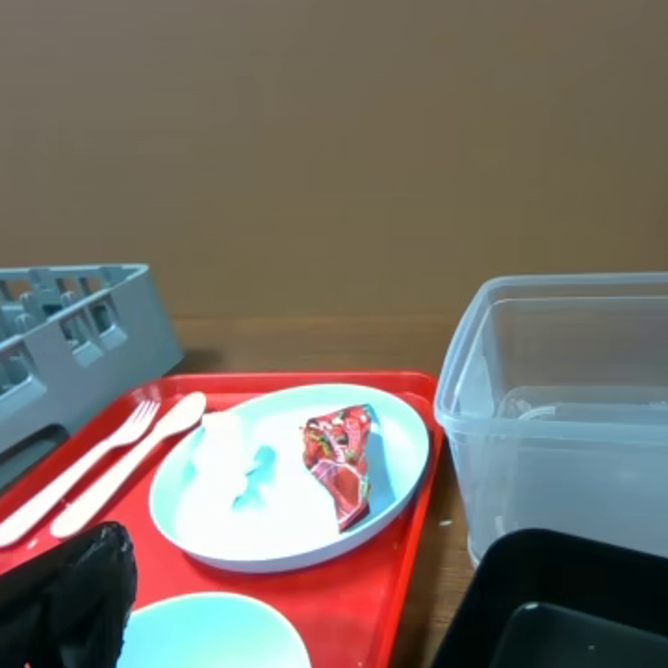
Question: Need to know: does aligning with the red wrapper located at (336, 433) require a leftward move of the jaws? Yes or no?
Answer: Yes.

Question: How far must the end effector move forward until its tips are level with the red wrapper located at (336, 433), in centimetres?
Answer: Roughly 29.8 cm ahead of the tips.

